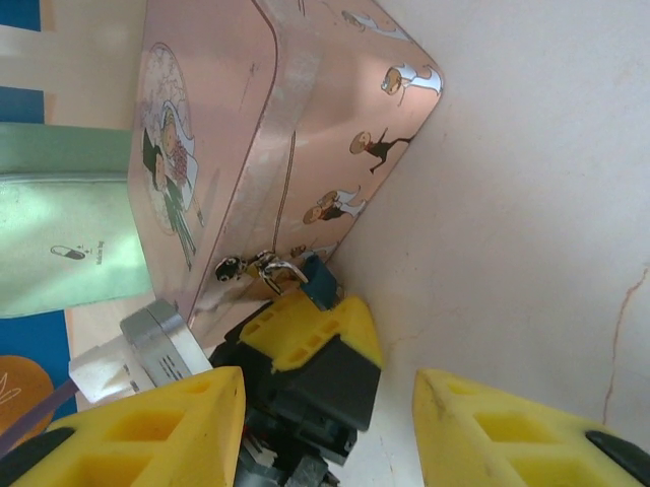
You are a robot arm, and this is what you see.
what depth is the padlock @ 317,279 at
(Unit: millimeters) 233 mm.
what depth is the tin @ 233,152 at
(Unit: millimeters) 171 mm.
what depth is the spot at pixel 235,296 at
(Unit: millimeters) 242 mm.
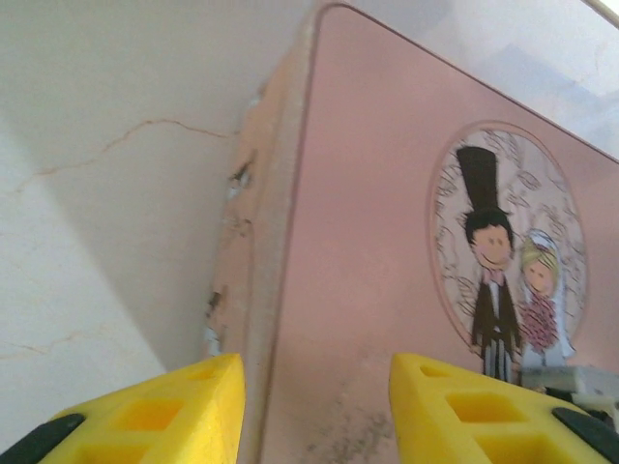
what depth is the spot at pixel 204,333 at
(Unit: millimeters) 183 mm.
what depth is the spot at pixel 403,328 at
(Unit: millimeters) 135 mm.
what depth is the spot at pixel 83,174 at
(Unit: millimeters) 169 mm.
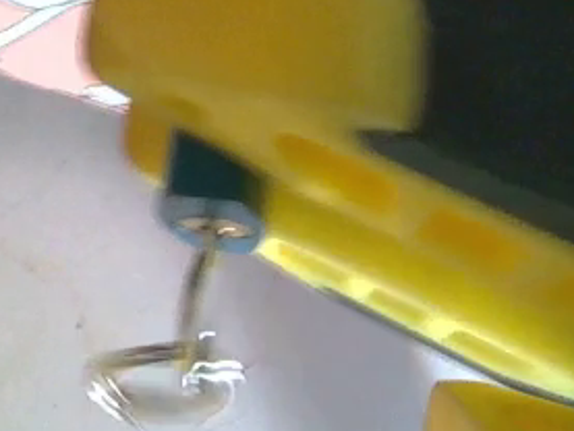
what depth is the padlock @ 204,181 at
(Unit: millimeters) 79 mm.
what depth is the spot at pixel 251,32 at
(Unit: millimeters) 66 mm.
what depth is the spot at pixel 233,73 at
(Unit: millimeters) 66 mm.
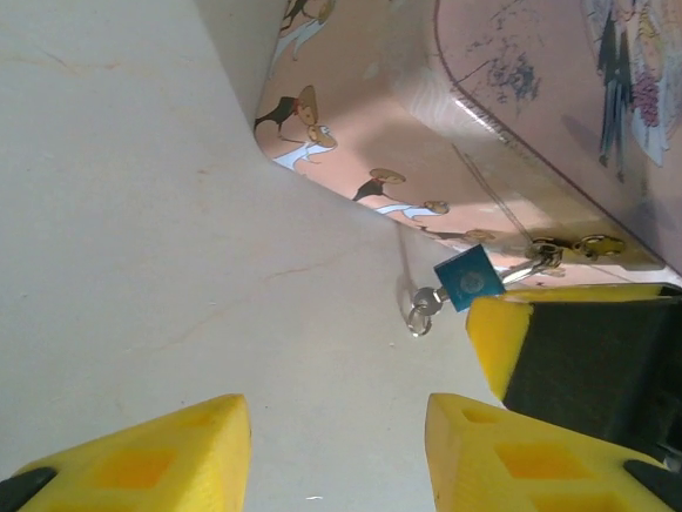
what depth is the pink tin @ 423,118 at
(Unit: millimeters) 120 mm.
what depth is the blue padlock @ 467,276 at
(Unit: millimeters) 196 mm.
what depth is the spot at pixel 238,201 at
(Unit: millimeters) 166 mm.
